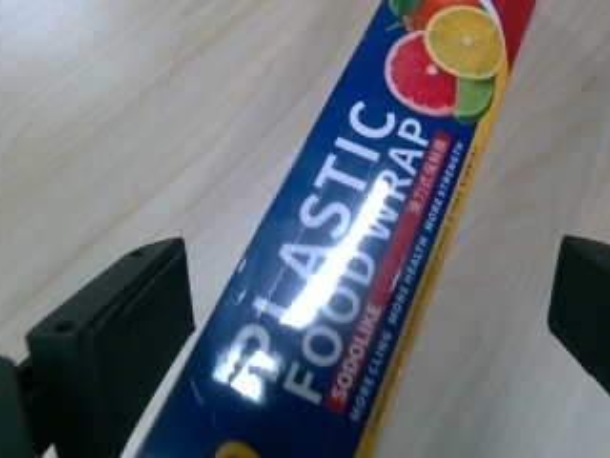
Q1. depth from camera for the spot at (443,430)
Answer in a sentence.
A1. That's 15 centimetres.

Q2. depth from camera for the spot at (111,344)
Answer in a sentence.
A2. That's 7 centimetres.

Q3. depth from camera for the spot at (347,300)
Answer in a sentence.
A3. That's 11 centimetres.

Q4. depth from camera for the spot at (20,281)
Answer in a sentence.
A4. That's 16 centimetres.

